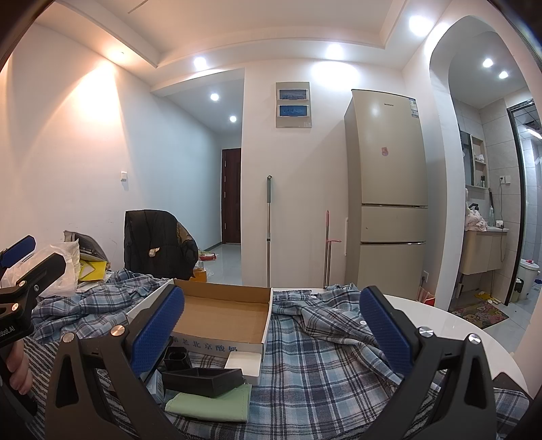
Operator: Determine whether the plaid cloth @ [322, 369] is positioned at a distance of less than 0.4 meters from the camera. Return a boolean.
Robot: true
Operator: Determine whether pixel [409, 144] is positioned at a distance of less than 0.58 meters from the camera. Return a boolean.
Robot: false
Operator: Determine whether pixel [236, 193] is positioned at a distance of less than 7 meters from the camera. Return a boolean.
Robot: true
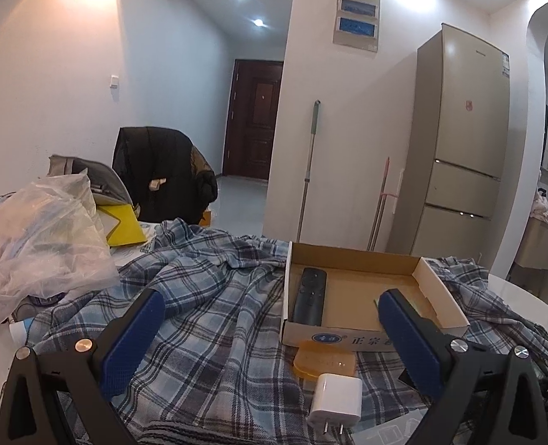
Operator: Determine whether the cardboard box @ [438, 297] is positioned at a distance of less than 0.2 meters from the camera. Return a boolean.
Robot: false
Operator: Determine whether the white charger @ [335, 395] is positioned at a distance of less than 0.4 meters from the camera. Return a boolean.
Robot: true
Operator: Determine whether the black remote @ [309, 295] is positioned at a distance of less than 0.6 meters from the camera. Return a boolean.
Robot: true
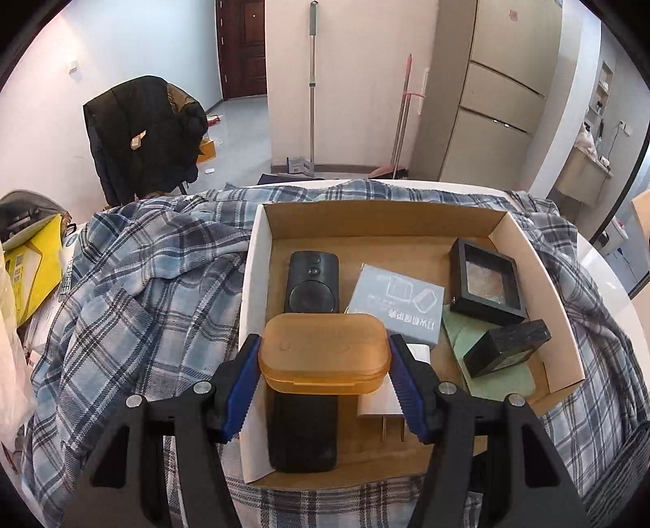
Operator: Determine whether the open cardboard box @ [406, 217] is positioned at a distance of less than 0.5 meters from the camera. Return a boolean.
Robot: true
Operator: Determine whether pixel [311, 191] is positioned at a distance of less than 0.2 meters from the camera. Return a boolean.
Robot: false
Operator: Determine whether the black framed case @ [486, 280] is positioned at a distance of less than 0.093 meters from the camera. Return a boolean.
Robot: false
